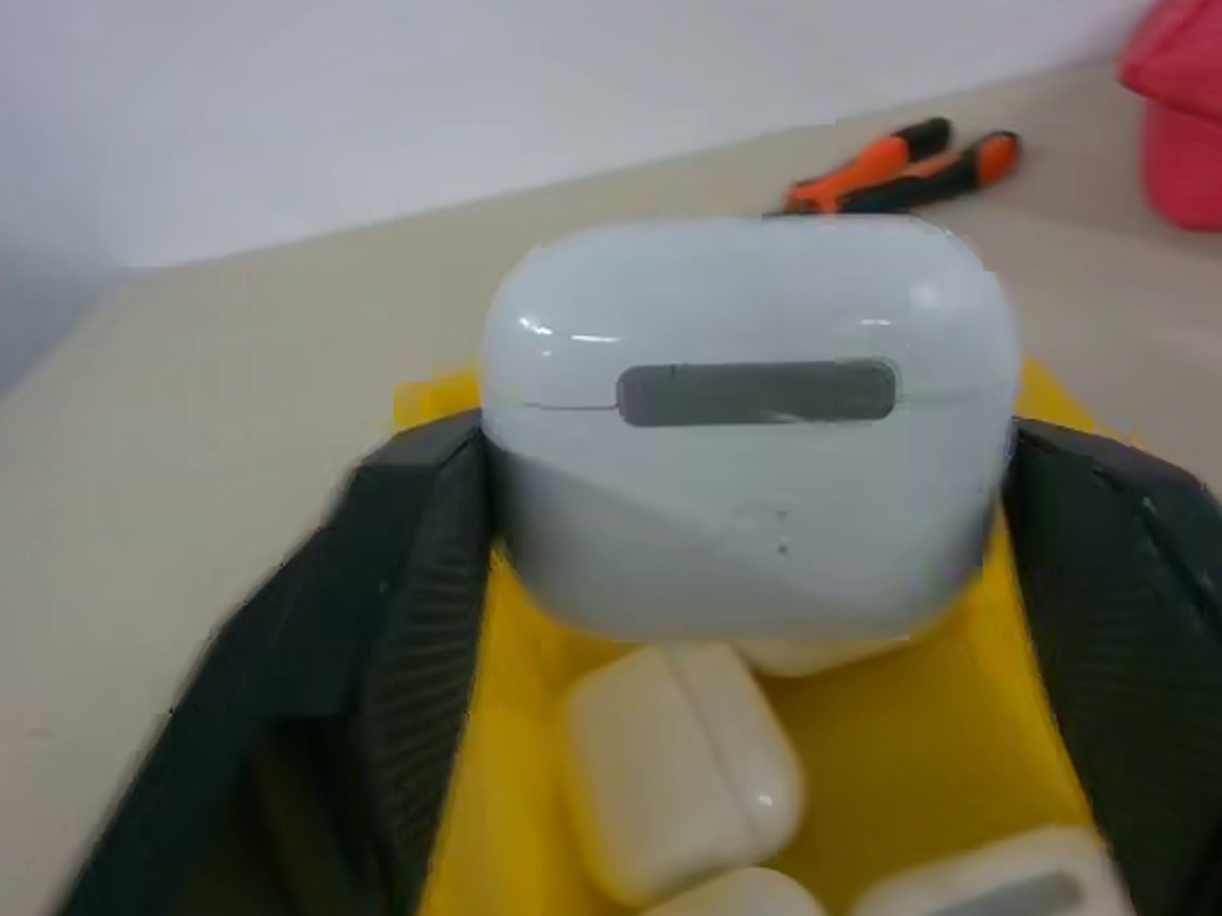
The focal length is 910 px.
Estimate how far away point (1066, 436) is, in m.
0.091
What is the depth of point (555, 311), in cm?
8.5
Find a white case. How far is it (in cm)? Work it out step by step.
Position in the image: (746, 417)
Endpoints: (486, 428), (1009, 428)
Size in pixels = 1009 - 486 = 523 px
True size: about 5.1 cm
Distance = focal length * true size / size in pixels = 910 * 5.1 / 523 = 8.9 cm
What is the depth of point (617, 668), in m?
0.210
